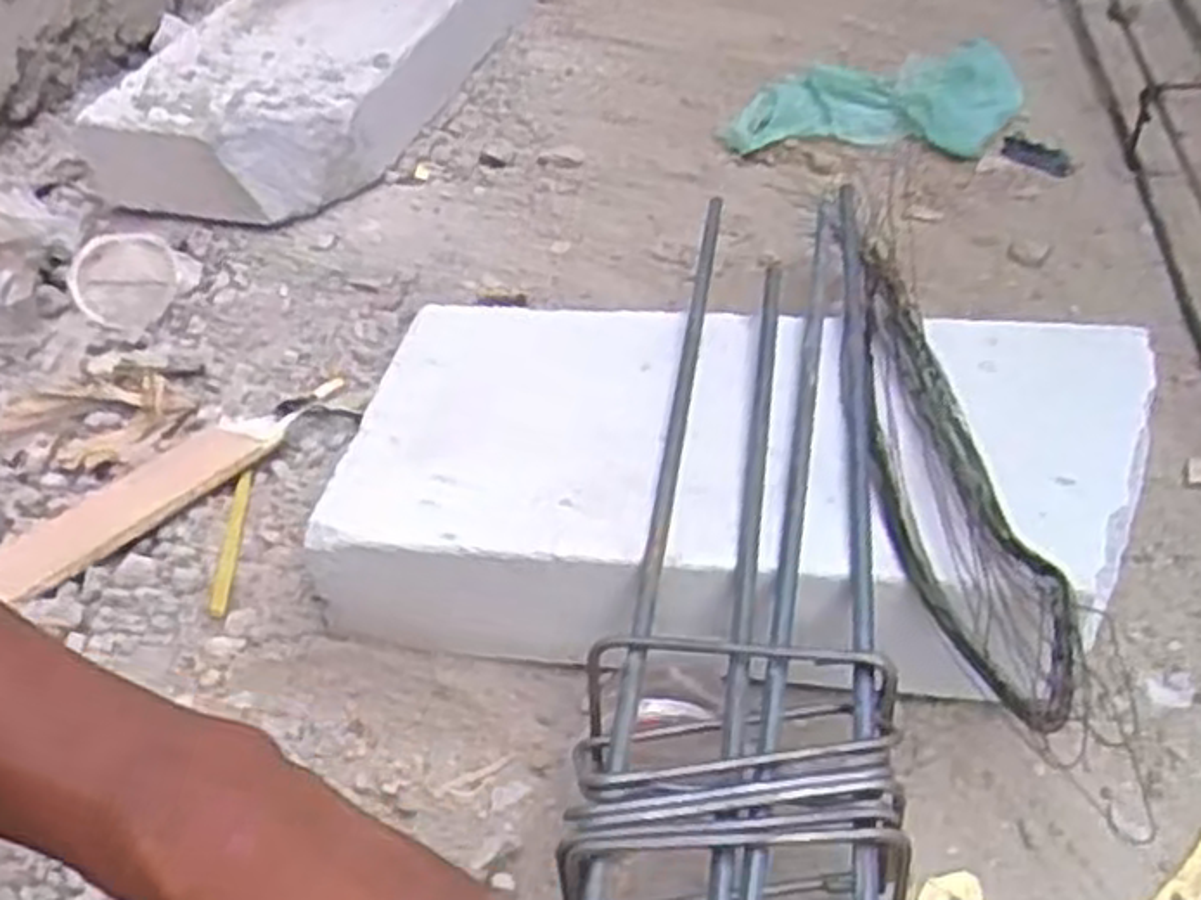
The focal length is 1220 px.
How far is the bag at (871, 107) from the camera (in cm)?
91.5
